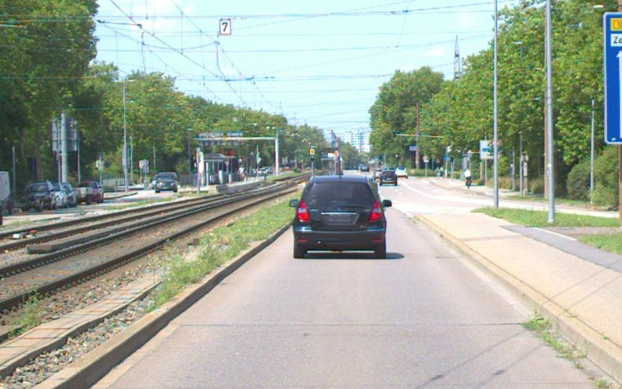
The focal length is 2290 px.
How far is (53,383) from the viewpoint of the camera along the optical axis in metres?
16.0

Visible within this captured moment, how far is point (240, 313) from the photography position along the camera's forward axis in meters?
25.4

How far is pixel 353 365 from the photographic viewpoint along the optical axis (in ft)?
62.1

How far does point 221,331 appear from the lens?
22972 mm

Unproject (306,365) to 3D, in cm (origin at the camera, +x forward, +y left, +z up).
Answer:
(1899, 4, -141)

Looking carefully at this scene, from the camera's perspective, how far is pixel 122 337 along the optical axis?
2063 cm

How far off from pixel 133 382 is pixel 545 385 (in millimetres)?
3150

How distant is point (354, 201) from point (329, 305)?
1522cm

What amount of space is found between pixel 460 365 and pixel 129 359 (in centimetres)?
274

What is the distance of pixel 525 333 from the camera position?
74.4 ft

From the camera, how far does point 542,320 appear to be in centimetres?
2373

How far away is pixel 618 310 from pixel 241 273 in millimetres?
11969

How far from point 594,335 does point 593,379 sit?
135 inches

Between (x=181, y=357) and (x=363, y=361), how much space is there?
156 cm

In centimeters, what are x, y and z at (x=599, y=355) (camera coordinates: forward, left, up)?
(1966, -248, -138)

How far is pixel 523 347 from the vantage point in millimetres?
20810

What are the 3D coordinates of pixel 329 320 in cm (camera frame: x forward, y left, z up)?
(2423, -20, -132)

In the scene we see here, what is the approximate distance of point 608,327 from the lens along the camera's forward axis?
826 inches
